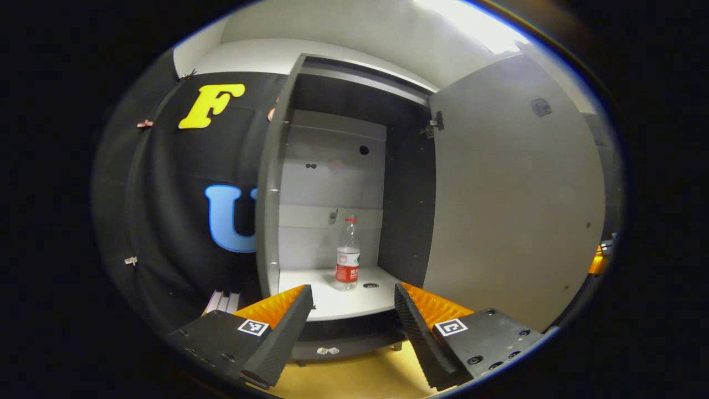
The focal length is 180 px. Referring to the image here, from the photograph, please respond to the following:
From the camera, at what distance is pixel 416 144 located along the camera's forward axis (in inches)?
18.04

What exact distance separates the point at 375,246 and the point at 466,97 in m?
0.594

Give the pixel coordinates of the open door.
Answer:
(515,194)

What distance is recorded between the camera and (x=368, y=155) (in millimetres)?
622

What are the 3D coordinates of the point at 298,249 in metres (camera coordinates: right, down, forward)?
(-0.176, 0.172, 0.531)

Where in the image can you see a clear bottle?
(348,260)

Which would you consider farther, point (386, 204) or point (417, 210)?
point (386, 204)

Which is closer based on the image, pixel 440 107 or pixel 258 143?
pixel 440 107

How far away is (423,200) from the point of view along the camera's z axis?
426mm

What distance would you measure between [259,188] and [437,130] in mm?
404

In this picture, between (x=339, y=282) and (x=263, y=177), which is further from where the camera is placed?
(x=339, y=282)

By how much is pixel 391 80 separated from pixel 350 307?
2.098ft

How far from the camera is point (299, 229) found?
529mm

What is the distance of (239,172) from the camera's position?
0.593 m

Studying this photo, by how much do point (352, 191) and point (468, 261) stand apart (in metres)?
0.433

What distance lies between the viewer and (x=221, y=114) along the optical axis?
529mm

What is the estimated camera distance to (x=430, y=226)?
390mm

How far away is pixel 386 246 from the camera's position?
58.1 cm

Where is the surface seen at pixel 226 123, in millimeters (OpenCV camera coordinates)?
(-550, -389, 551)

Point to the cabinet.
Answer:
(271, 183)
